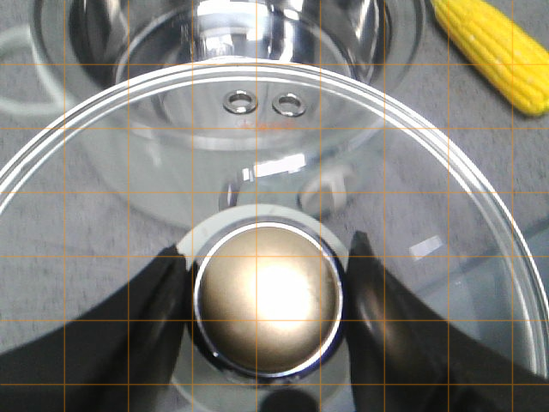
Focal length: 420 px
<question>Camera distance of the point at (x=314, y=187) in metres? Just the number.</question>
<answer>0.242</answer>
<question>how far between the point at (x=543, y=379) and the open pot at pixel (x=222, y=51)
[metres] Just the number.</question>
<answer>0.357</answer>
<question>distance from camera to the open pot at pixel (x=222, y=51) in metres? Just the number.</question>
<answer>0.377</answer>
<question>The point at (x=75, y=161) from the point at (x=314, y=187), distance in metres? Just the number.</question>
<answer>0.221</answer>
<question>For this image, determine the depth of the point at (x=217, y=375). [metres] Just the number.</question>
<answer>0.108</answer>
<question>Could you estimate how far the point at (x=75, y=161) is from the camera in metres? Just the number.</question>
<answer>0.354</answer>
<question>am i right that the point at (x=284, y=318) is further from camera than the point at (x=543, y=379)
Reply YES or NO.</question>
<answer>YES</answer>
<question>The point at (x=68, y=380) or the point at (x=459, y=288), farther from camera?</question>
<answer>point at (x=459, y=288)</answer>
